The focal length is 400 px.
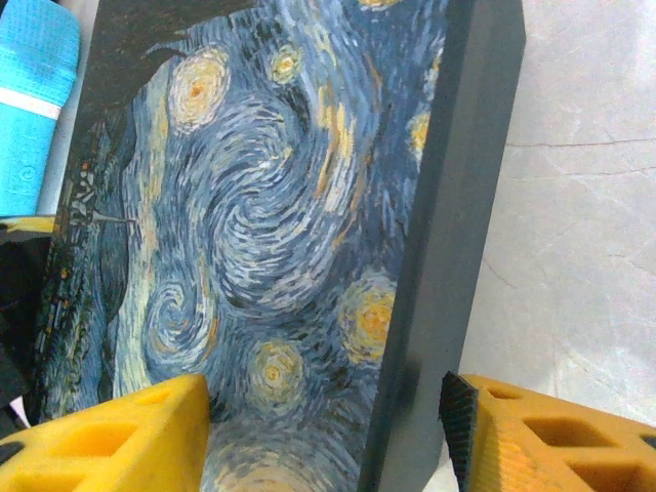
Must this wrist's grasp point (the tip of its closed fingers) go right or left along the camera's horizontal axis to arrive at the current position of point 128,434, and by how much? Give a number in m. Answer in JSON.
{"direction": "left", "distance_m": 0.035}

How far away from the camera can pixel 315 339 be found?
7.8cm

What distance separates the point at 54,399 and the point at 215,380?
66mm

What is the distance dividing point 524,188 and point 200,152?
10.2 cm

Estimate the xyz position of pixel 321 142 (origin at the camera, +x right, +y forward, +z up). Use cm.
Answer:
(0.0, 8.1, 2.1)

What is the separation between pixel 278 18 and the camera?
0.089m

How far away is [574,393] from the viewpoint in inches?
4.69

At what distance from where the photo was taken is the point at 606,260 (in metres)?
0.118

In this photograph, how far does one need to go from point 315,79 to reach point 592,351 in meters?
0.110

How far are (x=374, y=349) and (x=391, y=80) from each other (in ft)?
0.163

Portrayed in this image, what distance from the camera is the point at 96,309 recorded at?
0.115 meters

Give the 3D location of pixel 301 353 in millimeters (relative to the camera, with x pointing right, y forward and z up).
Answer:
(-4, 79, -21)

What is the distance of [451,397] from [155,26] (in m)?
0.123

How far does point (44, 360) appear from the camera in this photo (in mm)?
124

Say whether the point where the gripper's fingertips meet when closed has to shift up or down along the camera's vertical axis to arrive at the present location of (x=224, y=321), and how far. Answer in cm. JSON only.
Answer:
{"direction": "up", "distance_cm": 1.9}

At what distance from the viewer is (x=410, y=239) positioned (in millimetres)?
71

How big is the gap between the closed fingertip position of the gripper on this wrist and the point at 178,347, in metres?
0.038

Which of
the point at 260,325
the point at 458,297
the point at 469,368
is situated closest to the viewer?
the point at 260,325

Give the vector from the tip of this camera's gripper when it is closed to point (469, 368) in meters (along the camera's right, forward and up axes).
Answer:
(0.048, 0.041, -0.005)

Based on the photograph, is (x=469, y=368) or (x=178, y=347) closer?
(x=178, y=347)

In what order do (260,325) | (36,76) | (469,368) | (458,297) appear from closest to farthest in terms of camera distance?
(260,325) < (458,297) < (469,368) < (36,76)

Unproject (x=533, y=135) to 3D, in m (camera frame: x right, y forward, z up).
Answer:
(0.069, 0.132, 0.037)

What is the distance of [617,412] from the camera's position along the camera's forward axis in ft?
0.373

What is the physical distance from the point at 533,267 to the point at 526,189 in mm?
26

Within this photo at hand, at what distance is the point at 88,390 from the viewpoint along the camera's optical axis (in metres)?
0.112

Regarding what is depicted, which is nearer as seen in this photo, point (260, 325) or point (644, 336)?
point (260, 325)

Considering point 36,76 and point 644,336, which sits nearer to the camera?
point 644,336
